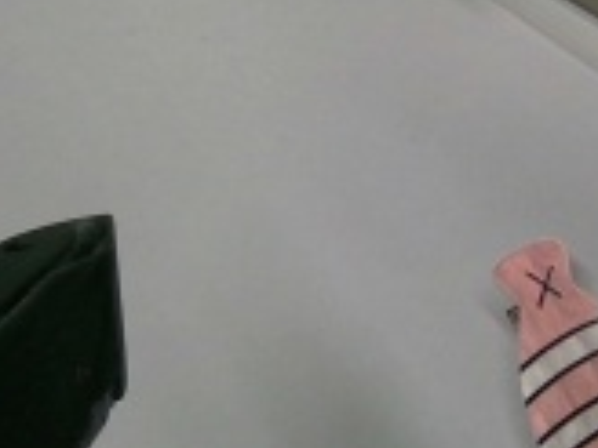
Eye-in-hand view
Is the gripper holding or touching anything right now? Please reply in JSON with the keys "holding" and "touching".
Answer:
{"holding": null, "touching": null}
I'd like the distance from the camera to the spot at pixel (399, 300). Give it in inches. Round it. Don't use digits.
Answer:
six inches
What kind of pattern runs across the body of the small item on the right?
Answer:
pink and white stripes with dark lines
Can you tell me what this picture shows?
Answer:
A plain pale grey surface with a pink and white fish-shaped item at the right edge and a dark gripper finger at the lower left.
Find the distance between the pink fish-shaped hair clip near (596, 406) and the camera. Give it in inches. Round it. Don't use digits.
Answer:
five inches
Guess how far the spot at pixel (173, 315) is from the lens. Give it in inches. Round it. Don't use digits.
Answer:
seven inches
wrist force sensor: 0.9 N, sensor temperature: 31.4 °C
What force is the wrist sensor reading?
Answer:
0.9 N
